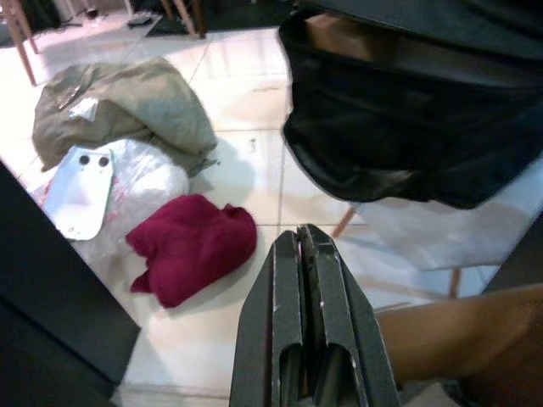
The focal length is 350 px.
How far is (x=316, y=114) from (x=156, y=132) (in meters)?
0.604

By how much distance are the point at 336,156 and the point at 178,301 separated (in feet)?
1.887

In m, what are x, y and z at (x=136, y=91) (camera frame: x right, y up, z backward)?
(-0.416, 0.334, -1.041)

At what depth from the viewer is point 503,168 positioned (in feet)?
1.681

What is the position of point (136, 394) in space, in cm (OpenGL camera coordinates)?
(-31.4, -43.5, -78.4)

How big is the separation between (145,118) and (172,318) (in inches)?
22.47

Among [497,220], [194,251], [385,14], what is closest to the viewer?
[385,14]

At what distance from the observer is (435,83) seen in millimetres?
460

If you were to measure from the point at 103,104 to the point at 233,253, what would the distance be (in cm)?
56.3

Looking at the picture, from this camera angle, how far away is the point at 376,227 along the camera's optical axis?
749 mm

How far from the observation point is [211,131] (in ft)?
3.892

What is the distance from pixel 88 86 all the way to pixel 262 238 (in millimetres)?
790

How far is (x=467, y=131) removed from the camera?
47.3 centimetres

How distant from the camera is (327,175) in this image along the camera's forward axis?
2.054ft

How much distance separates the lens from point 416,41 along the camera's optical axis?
0.470 metres

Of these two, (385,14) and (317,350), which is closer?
(317,350)

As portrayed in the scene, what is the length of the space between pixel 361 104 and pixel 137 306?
0.765 metres

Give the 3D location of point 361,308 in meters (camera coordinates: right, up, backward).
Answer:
(0.018, -0.023, -0.075)

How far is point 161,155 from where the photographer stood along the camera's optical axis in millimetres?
1012

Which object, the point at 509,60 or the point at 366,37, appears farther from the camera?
the point at 366,37

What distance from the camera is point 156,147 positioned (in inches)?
41.78

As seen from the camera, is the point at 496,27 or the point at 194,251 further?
the point at 194,251

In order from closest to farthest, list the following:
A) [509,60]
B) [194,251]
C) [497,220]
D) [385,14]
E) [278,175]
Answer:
1. [509,60]
2. [385,14]
3. [497,220]
4. [194,251]
5. [278,175]
